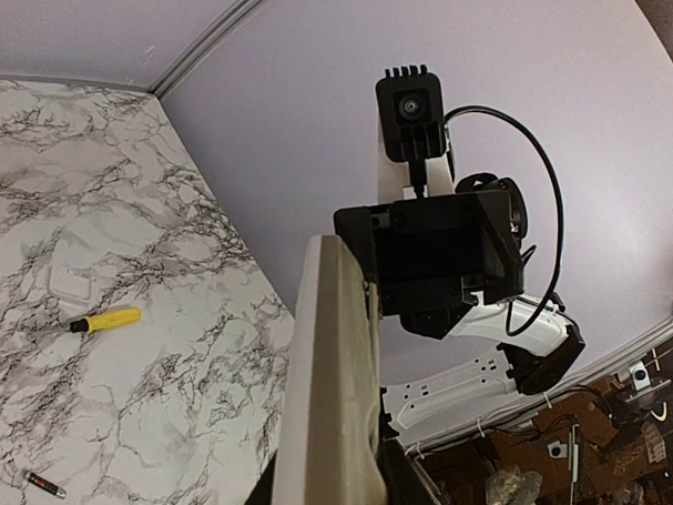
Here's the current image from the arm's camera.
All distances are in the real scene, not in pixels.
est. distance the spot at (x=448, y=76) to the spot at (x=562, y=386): 66cm.
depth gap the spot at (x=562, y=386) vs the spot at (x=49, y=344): 35cm.
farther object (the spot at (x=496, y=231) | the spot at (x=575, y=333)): The spot at (x=575, y=333).
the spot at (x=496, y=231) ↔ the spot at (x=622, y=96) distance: 63cm.
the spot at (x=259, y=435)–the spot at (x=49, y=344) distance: 32cm.
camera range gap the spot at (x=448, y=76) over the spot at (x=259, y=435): 11cm.
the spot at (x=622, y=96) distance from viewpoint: 52cm.
